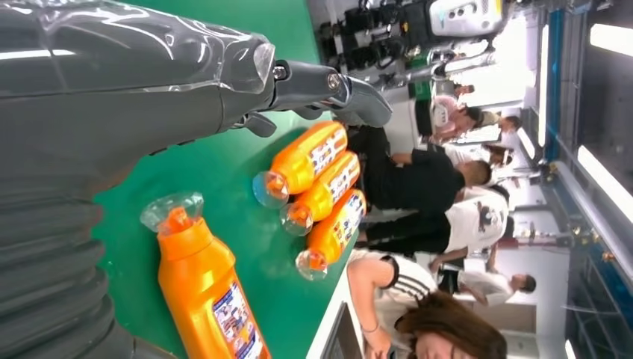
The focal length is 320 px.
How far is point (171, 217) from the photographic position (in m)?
0.314
